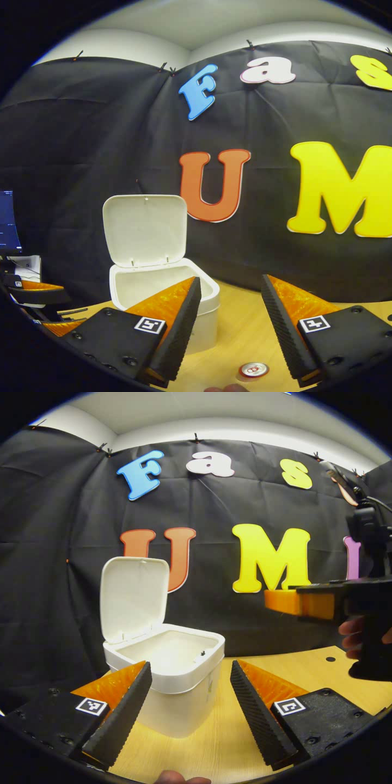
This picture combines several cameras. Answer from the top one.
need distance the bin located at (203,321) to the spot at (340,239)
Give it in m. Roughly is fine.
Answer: I get 0.43 m.
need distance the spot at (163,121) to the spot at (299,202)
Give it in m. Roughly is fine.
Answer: I get 0.72 m.
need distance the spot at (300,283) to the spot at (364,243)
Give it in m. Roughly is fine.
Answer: I get 0.26 m.
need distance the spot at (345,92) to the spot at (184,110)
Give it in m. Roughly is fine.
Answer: I get 0.66 m.
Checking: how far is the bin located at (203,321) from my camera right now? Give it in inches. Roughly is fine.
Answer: Somewhere near 10 in.
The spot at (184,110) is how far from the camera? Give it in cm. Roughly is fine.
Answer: Close to 71 cm.
